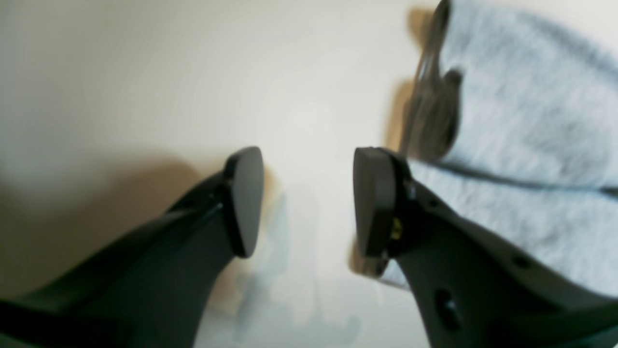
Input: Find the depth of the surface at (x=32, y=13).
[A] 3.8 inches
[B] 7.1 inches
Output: B
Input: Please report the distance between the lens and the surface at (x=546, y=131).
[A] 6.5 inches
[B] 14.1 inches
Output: A
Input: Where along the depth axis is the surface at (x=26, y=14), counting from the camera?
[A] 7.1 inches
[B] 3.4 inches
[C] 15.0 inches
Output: A
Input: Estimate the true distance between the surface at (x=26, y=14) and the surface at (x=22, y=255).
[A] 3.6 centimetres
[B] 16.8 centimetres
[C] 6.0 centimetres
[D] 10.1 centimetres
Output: B
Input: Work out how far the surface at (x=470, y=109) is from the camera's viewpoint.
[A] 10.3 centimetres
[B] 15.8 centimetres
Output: B
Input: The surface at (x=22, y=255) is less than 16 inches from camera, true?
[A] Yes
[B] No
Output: A
